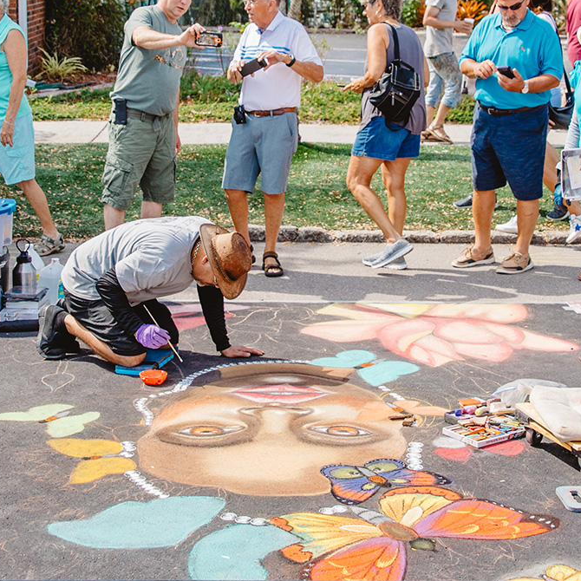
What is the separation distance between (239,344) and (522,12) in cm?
283

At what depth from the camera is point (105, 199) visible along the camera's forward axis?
22.4 feet

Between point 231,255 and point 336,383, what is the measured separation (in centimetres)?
96

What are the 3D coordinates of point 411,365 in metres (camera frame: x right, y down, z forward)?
(0.63, 0.39, 5.71)

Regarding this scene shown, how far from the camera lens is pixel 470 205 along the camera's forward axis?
30.1 ft

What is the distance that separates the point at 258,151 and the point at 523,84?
1762 mm

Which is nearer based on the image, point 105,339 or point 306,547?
point 306,547

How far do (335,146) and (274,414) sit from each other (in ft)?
23.3

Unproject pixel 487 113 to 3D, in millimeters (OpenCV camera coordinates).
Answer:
(1287, -1158, 6967)

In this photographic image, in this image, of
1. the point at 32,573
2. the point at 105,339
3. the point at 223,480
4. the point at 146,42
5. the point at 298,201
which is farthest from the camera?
the point at 298,201

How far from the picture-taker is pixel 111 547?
379 centimetres

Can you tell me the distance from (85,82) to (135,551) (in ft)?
42.8

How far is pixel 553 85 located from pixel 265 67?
182 cm

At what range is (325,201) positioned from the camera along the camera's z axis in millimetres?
9152

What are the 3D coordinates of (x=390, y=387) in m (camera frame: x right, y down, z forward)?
(0.49, 0.47, 5.39)

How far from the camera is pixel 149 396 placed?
518cm

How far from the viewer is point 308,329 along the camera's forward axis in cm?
621

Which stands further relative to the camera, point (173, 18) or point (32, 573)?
point (173, 18)

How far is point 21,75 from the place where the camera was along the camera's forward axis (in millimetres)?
6948

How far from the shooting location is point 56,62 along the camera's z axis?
16.1m

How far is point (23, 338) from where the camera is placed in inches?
236

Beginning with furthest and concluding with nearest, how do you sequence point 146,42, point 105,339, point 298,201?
point 298,201 → point 146,42 → point 105,339

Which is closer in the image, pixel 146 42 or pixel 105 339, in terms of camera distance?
pixel 105 339
